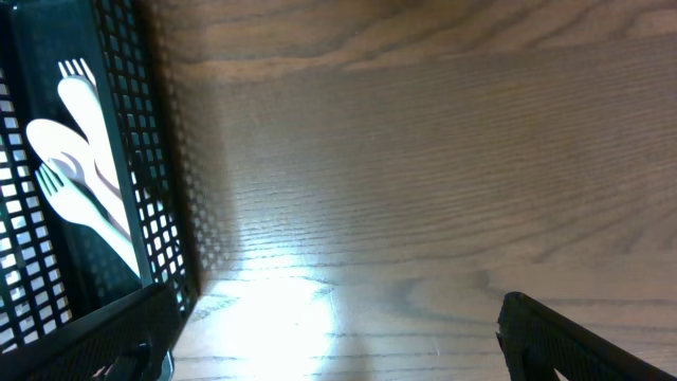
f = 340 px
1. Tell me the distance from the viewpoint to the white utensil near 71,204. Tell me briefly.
About 25.9 cm.
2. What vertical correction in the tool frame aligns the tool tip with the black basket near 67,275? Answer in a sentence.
You'd move 11.3 cm down.
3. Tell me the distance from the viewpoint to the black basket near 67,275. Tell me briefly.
About 28.5 cm.
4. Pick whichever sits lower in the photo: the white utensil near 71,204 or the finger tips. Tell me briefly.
The finger tips are lower in the photo.
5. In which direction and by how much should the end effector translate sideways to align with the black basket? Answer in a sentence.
It's 22.6 cm to the left.
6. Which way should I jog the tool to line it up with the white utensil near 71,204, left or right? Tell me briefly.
Left for the white utensil near 71,204.
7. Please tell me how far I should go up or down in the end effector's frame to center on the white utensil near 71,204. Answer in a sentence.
Go 4.7 cm down.
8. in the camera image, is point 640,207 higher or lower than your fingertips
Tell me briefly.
In the camera image, point 640,207 appears higher than the fingertips.
